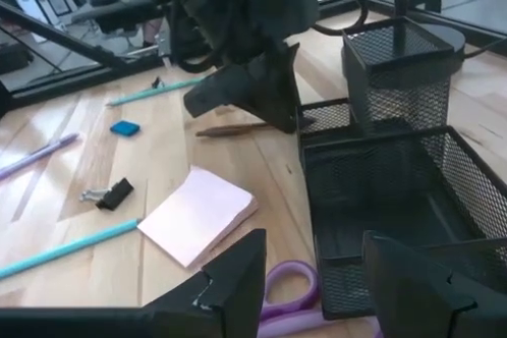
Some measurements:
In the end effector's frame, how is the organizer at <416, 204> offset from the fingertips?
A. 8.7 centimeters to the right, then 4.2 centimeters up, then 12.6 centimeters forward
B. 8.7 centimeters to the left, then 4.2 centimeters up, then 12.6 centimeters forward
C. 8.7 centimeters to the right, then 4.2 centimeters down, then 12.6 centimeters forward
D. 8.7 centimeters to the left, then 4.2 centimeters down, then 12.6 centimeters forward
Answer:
C.
